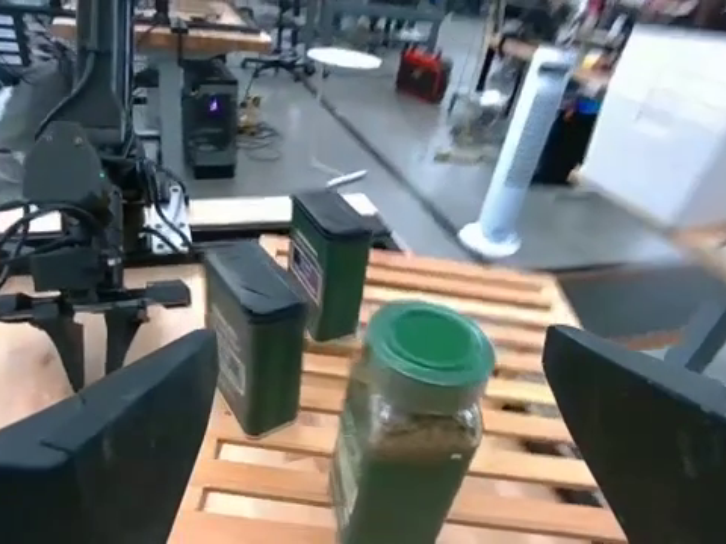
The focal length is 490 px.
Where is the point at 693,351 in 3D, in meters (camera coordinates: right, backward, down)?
(0.893, -1.377, 0.215)

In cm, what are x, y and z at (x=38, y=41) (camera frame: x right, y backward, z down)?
(-120.2, -173.2, -85.6)

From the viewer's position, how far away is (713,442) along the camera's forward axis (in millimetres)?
66

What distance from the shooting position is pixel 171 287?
0.452 meters

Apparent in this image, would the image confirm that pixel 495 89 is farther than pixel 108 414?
Yes

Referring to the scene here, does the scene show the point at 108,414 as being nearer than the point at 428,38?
Yes

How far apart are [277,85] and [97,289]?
4.336 m

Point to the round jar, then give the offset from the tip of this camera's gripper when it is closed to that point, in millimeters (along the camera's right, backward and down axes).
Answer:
[412,399], offset (12, -49, 22)

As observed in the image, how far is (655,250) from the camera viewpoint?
9.478ft

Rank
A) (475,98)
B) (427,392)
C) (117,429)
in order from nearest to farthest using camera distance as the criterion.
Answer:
(117,429), (427,392), (475,98)

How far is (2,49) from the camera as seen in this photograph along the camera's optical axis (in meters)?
1.670

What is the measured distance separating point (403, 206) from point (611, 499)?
108.34 inches

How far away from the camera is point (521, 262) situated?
99.33 inches

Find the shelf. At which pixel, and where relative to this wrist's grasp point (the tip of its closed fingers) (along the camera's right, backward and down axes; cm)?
[542, 484], offset (8.9, -15.0, 9.2)

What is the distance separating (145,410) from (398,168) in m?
3.251

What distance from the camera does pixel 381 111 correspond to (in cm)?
424.7

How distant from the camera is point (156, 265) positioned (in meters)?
0.628

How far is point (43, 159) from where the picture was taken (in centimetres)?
39.2

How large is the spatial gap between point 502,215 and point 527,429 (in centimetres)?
224.5
